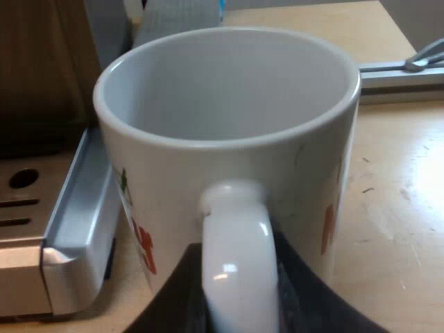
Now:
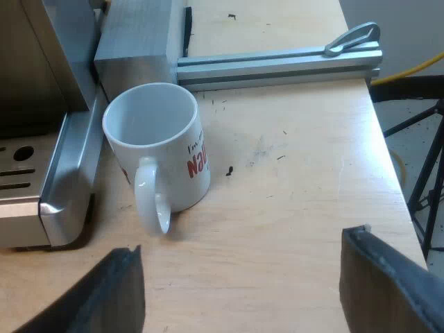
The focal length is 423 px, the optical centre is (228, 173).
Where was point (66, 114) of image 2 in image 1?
[86, 130]
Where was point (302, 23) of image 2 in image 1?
[362, 46]
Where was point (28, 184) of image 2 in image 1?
[28, 220]
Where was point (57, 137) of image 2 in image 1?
[72, 157]
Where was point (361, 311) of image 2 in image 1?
on the gripper
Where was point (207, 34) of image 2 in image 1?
hidden
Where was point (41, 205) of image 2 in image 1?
[46, 250]
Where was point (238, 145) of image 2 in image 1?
hidden
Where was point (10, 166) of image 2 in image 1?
[4, 195]
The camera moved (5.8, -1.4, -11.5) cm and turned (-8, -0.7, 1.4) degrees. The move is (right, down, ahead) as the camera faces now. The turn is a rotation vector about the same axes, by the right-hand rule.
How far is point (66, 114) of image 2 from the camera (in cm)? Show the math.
In image 1: (86, 130)
Lens distortion: small
Corrected for the turn = (86, 130) rotated by (8, 0.7, -1.4) degrees = (87, 73)
Shift in y = 73 - 114 = -41 px
Pixels from centre = 73 - 173 = -100 px
Depth = (focal length × move down - pixels from centre × move ahead) / shift = (423 × (-1.4) - (-100) × (-11.5)) / (-41) = (-592.2 - 1150) / (-41) = -1742.2 / (-41) = 42.5 cm
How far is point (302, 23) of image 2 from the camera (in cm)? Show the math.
In image 1: (362, 46)
Lens distortion: small
Corrected for the turn = (362, 46) rotated by (8, 0.7, -1.4) degrees = (371, -26)
Shift in x = 371 - 302 = 69 px
Pixels from centre = 371 - 228 = 143 px
Depth = (focal length × move right - pixels from centre × move ahead) / shift = (423 × 5.8 - 143 × (-11.5)) / 69 = (2453.4 - (-1644.5)) / 69 = 4097.9 / 69 = 59.4 cm
